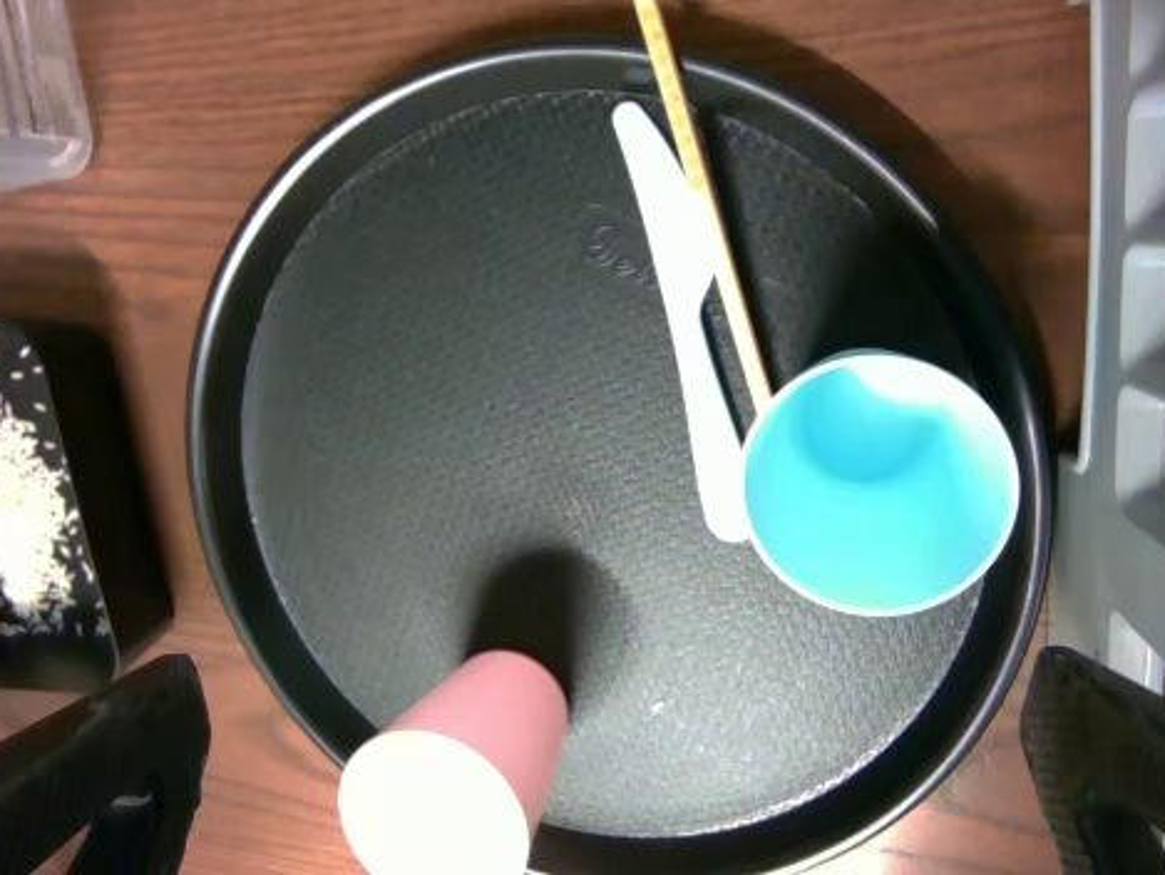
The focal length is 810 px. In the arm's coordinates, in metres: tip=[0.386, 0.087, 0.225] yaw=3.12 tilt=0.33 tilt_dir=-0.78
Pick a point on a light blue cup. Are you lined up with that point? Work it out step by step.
Light blue cup: pixel (883, 463)
Spot straight below the gripper: (742, 441)
Gap right in the image ~ 0.045 m
Gap up in the image ~ -0.021 m
Image right, in the arm's axes = (cos(yaw), sin(yaw)) = (cos(3.12), sin(3.12)) = (-1.000, 0.022)
Image up, in the arm's axes = (-sin(yaw), cos(yaw)) = (-0.022, -1.000)
Move = gap right * image right + gap up * image up = 0.045 * (-1.000, 0.022) + (-0.021) * (-0.022, -1.000) = (-0.045, 0.022) m
Target = tip + move = (0.386, 0.087) + (-0.045, 0.022) = (0.341, 0.109) m
Length of the move = sqrt((-0.045)**2 + 0.022**2) = 0.050 m
Lined up (within 0.02 m)? 0.050 >= 0.02, so no
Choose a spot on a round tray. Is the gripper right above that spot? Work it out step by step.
Round tray: pixel (440, 466)
Spot straight below the gripper: (742, 441)
Gap right in the image ~ -0.139 m
Gap up in the image ~ -0.037 m
Image right, in the arm's axes = (cos(yaw), sin(yaw)) = (cos(3.12), sin(3.12)) = (-1.000, 0.022)
Image up, in the arm's axes = (-sin(yaw), cos(yaw)) = (-0.022, -1.000)
Move = gap right * image right + gap up * image up = -0.139 * (-1.000, 0.022) + (-0.037) * (-0.022, -1.000) = (0.140, 0.034) m
Target = tip + move = (0.386, 0.087) + (0.140, 0.034) = (0.526, 0.121) m
Length of the move = sqrt(0.140**2 + 0.034**2) = 0.144 m
Lined up (within 0.02 m)? 0.144 >= 0.02, so no
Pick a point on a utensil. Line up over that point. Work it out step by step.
Utensil: pixel (666, 202)
Spot straight below the gripper: (742, 441)
Gap right in the image ~ -0.038 m
Gap up in the image ~ 0.073 m
Image right, in the arm's axes = (cos(yaw), sin(yaw)) = (cos(3.12), sin(3.12)) = (-1.000, 0.022)
Image up, in the arm's axes = (-sin(yaw), cos(yaw)) = (-0.022, -1.000)
Move = gap right * image right + gap up * image up = -0.038 * (-1.000, 0.022) + 0.073 * (-0.022, -1.000) = (0.036, -0.074) m
Target = tip + move = (0.386, 0.087) + (0.036, -0.074) = (0.422, 0.013) m
Length of the move = sqrt(0.036**2 + (-0.074)**2) = 0.082 m
Lined up before moving (within 0.02 m)? 0.082 >= 0.02, so no
